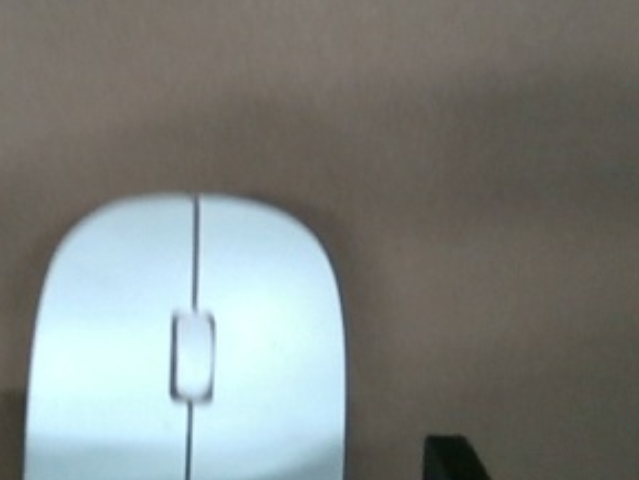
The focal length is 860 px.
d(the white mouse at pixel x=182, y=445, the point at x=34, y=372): 2.8cm
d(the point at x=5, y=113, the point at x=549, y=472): 13.3cm
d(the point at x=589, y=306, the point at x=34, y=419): 11.4cm
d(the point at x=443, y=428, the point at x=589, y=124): 6.9cm
